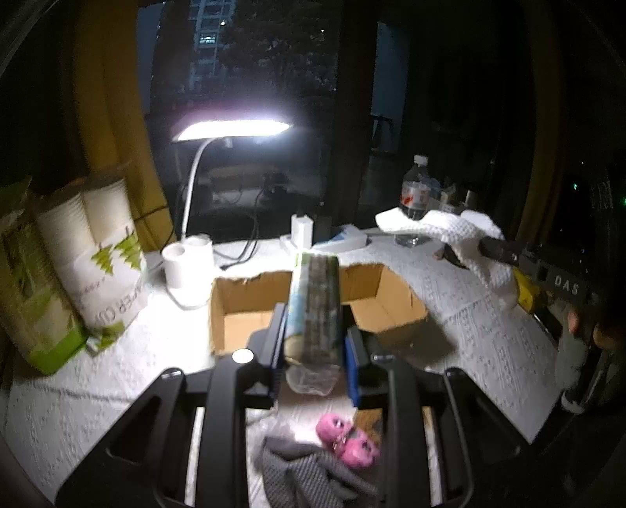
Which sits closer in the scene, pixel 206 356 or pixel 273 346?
pixel 273 346

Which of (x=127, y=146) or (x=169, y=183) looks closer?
(x=127, y=146)

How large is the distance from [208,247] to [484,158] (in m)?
1.153

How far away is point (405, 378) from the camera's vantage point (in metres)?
0.066

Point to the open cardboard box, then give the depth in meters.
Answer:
(243, 309), 0.334 meters

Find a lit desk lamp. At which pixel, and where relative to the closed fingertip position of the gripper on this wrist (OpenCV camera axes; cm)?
(231,129), offset (-8.1, -16.1, 8.3)

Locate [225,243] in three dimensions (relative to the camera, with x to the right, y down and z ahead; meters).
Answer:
(-0.184, -0.018, 0.496)

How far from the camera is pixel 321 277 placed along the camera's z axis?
11.5 cm

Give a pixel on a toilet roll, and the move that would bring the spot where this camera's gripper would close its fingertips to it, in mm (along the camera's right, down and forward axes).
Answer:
(188,265), offset (-194, -13, 215)

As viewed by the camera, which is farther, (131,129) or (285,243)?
(285,243)

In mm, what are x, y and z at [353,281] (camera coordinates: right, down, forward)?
(66, 46, 369)

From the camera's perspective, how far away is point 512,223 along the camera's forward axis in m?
0.750

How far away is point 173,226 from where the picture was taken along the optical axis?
442mm

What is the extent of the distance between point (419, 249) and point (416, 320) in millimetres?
345

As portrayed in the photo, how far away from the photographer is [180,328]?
298 mm

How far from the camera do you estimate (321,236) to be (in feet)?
1.614

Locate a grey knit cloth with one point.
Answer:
[305,473]

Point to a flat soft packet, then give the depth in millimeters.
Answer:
(313,305), 103 millimeters

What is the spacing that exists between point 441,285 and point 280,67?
598mm

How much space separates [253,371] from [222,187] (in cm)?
46.1

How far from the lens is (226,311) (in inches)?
12.88

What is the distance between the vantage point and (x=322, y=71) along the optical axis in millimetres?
471
